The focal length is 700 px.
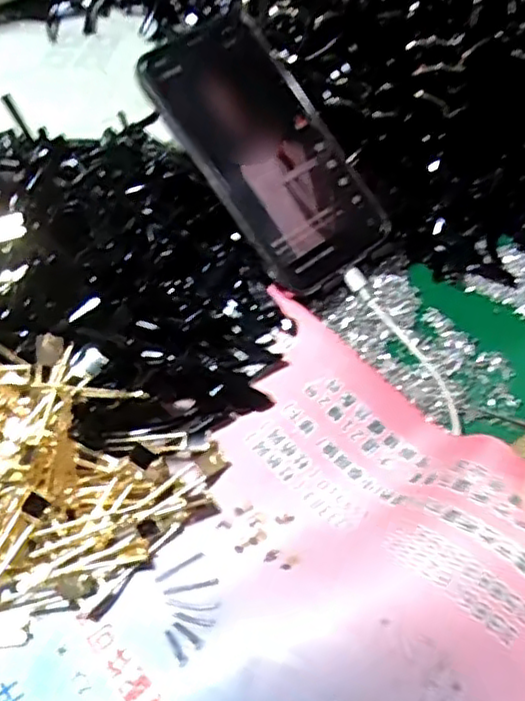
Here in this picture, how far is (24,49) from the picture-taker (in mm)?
615

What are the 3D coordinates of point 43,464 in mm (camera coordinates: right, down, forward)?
(-99, 52, 316)

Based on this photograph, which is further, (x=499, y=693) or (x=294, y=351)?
(x=294, y=351)

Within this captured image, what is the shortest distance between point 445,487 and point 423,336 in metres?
0.109

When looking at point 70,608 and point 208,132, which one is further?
point 208,132

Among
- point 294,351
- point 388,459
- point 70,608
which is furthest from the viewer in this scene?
point 294,351

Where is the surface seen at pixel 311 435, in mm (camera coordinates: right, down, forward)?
(25, 43, 348)

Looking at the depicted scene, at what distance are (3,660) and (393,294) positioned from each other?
0.270 meters

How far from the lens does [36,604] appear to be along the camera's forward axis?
0.303 m

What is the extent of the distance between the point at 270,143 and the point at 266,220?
0.048 meters

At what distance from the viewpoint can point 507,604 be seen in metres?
0.250

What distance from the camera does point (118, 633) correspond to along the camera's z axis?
0.289 metres

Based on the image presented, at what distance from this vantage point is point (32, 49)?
1.994 feet

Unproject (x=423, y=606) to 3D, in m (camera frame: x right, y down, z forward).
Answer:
(0.060, 0.095, 0.255)

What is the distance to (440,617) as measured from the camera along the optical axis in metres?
0.252

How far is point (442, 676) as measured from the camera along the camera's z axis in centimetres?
24.5

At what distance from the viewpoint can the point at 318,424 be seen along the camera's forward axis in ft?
1.148

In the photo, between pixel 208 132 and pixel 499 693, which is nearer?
pixel 499 693

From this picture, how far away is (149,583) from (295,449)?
0.308 feet

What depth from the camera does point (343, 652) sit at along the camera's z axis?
25.2cm

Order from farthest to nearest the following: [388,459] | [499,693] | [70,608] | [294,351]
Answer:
[294,351]
[388,459]
[70,608]
[499,693]

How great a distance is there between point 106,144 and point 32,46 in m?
0.179

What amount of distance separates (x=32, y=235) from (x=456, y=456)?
0.241m
